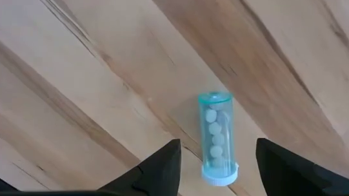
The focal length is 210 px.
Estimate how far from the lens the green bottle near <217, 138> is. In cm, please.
Maybe 15.4 centimetres.
